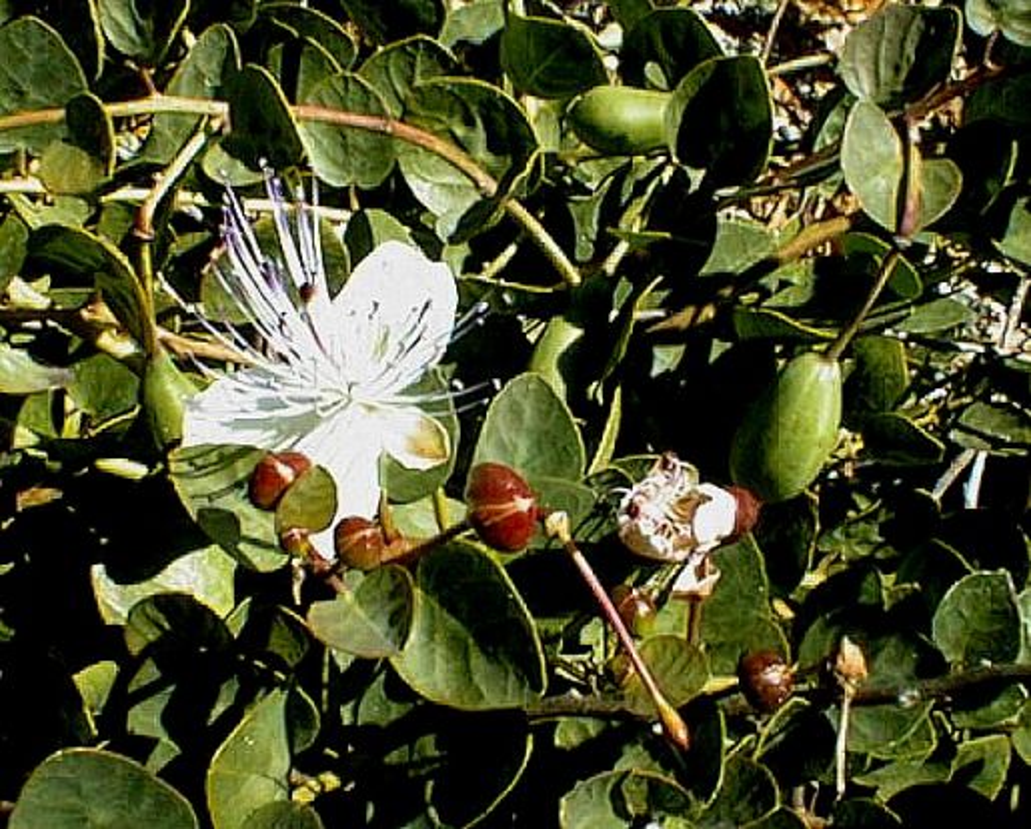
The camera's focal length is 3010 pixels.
Figure out the length of the plant stem at pixel (x=621, y=629). In centimeters, please.
Answer: 4.7 cm.
1 cm of clearance, enough for the green leaf at pixel (x=471, y=635)?
Answer: No.
gripper aperture needed for the flower petal at pixel (x=391, y=321) (centimeters)?
Answer: 2.3 cm.
